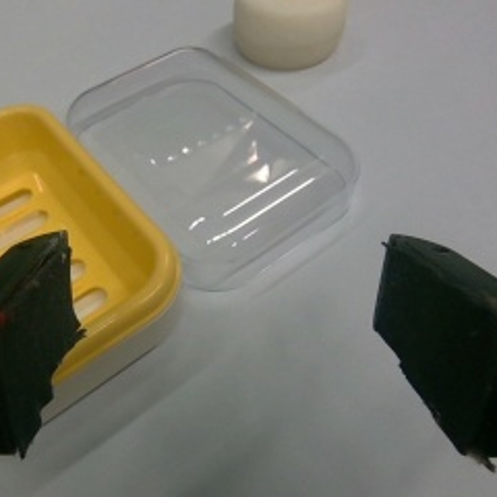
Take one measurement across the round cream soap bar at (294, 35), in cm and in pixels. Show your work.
Actual size ≈ 6.3 cm
Endpoints: (232, 35), (342, 35)
Size in the image = 342 − 232 = 110 px
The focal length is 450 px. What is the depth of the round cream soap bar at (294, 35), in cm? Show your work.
Distance from the camera = focal length × actual size ÷ size in the image = 450 × 6.3 ÷ 110 = 25.8 cm
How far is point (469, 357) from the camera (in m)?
0.073
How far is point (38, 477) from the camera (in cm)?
14.8
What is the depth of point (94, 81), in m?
0.276
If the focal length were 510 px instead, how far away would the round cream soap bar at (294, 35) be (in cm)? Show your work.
Distance from the camera = focal length × actual size ÷ size in the image = 510 × 6.3 ÷ 110 = 29.2 cm
